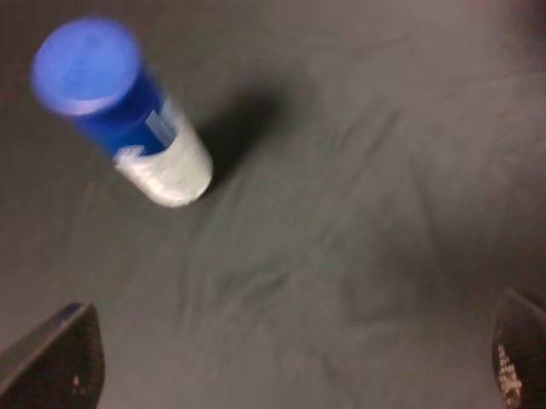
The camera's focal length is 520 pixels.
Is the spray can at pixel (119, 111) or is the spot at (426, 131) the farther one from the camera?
The spot at (426, 131)

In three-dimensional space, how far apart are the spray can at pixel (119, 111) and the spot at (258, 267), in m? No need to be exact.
0.18 metres

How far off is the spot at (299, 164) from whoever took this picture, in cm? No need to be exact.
41 centimetres

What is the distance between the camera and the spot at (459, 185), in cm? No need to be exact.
40 centimetres

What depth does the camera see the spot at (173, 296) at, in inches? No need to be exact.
15 inches

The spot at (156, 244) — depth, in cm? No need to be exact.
40 centimetres

